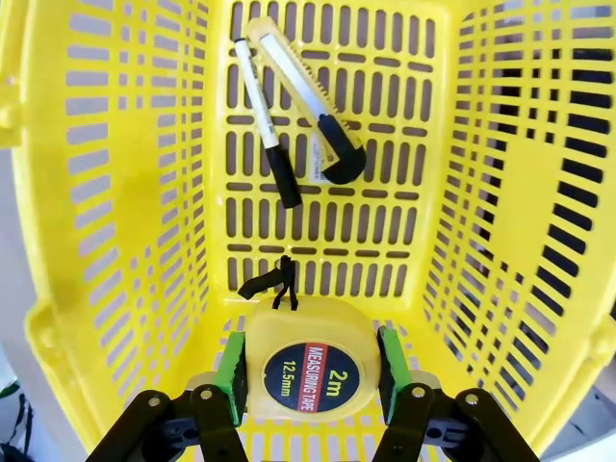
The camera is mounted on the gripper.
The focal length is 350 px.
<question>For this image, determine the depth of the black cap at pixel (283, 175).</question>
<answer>The camera is 25.8 centimetres from the black cap at pixel (283, 175).</answer>
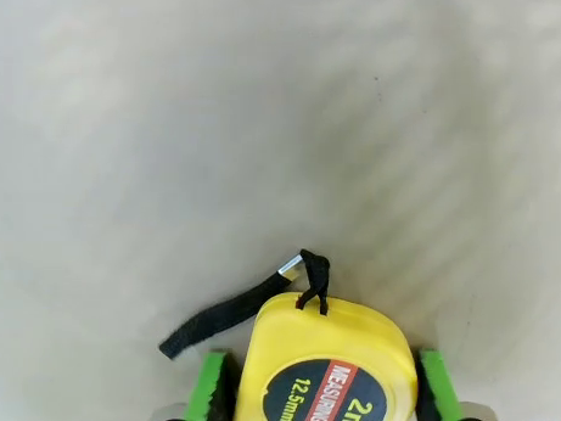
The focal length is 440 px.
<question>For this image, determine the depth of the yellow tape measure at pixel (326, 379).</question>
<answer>The camera is 12.5 centimetres from the yellow tape measure at pixel (326, 379).</answer>
